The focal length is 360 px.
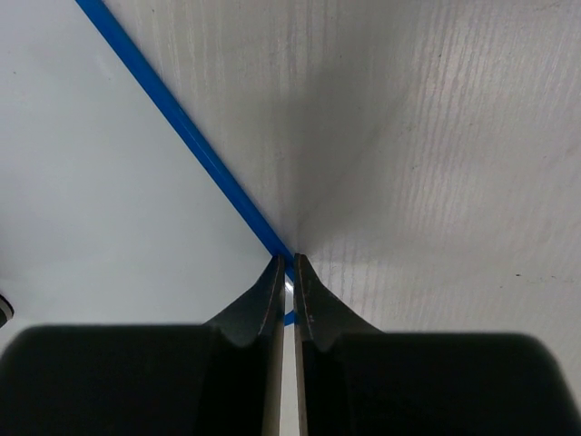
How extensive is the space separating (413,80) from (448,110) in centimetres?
1.5

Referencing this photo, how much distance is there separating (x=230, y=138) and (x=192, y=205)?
0.115ft

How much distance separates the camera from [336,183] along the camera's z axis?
13.4cm

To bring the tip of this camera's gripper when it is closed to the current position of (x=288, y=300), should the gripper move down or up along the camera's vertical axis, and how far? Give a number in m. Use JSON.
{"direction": "down", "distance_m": 0.019}

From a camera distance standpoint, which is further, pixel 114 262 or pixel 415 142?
pixel 114 262

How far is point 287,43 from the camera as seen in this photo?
0.113 meters

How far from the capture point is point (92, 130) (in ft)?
0.462

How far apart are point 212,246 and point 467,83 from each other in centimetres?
11.6

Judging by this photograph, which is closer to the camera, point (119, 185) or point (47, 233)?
point (119, 185)

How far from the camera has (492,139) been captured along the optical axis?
116mm

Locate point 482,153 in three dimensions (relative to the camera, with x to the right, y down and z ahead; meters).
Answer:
(0.065, -0.023, 0.119)

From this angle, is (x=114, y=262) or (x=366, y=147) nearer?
(x=366, y=147)

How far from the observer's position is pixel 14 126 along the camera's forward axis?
147mm

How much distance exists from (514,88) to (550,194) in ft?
0.134

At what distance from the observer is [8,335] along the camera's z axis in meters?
0.226

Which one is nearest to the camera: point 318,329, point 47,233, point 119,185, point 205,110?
point 318,329

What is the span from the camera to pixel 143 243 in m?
0.166

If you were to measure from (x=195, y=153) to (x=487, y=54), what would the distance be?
0.340 feet

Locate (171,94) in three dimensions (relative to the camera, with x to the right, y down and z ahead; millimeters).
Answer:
(-44, -47, 128)

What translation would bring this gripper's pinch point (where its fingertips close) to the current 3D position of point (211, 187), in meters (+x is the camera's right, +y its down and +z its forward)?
(-0.031, -0.032, -0.006)

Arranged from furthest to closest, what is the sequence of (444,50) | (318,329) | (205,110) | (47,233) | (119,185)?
(47,233)
(119,185)
(205,110)
(444,50)
(318,329)

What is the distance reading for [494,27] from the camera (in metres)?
0.101

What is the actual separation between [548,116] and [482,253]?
5.4 centimetres

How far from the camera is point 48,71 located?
0.132 metres

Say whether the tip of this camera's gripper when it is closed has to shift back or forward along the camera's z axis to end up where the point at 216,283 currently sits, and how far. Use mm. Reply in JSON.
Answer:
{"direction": "forward", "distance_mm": 22}

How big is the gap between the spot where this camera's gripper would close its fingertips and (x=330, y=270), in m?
0.020

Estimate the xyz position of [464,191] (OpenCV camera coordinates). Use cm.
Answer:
(6.2, -1.1, 12.7)
